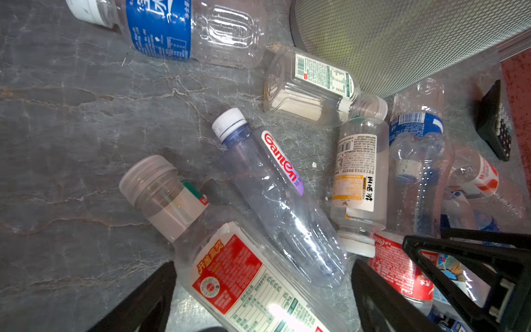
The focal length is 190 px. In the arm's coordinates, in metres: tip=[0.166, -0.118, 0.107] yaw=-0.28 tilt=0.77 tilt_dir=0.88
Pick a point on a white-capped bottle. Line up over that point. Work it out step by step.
White-capped bottle: at (242, 281)
Going straight down, the gripper lands at: (240, 255)
Gap right in the picture ≈ 0.002 m
Gap up in the picture ≈ -0.016 m
Picture right, in the arm's axes = (cos(yaw), sin(yaw)) = (cos(-0.28), sin(-0.28)) = (0.961, -0.276)
Picture up, in the arm's axes = (-sin(yaw), cos(yaw)) = (0.276, 0.961)
Move = gap right × picture right + gap up × picture up = 0.002 × (0.961, -0.276) + (-0.016) × (0.276, 0.961) = (-0.002, -0.016) m
New position = tip + move = (0.166, -0.118) + (-0.002, -0.016) = (0.164, -0.134) m
Length of the move = √((-0.002)² + (-0.016)²) = 0.016 m
Lined up before moving (within 0.02 m)? 0.016 < 0.02, so yes
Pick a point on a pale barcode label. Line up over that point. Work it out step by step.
Pale barcode label: at (415, 116)
Going straight down, the gripper lands at: (240, 255)
Gap right in the picture ≈ 0.250 m
Gap up in the picture ≈ 0.146 m
Picture right, in the arm's axes = (cos(yaw), sin(yaw)) = (cos(-0.28), sin(-0.28)) = (0.961, -0.276)
Picture up, in the arm's axes = (-sin(yaw), cos(yaw)) = (0.276, 0.961)
Move = gap right × picture right + gap up × picture up = 0.250 × (0.961, -0.276) + 0.146 × (0.276, 0.961) = (0.281, 0.071) m
New position = tip + move = (0.166, -0.118) + (0.281, 0.071) = (0.447, -0.047) m
Length of the move = √(0.281² + 0.071²) = 0.290 m
Lined up before moving (within 0.02 m)? 0.290 ≥ 0.02, so no
